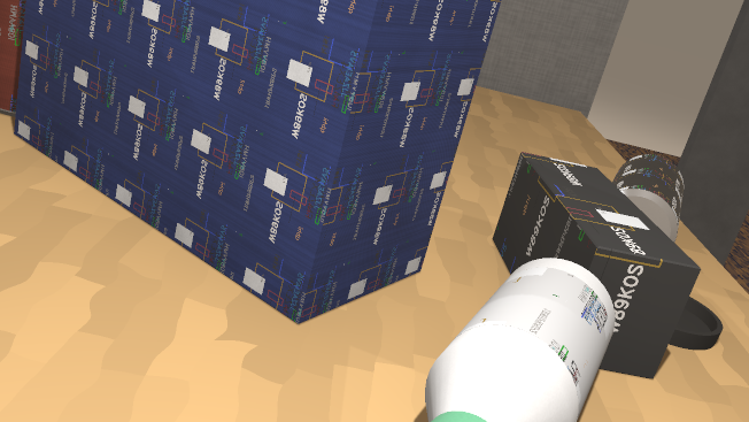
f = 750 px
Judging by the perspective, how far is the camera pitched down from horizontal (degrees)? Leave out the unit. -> 21
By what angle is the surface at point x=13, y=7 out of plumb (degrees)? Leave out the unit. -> 0
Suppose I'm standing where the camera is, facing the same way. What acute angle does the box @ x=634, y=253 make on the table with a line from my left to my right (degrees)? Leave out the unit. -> 86
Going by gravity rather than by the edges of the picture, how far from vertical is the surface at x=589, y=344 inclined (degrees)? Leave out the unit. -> 39
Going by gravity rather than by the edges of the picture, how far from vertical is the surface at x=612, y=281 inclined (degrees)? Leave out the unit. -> 0
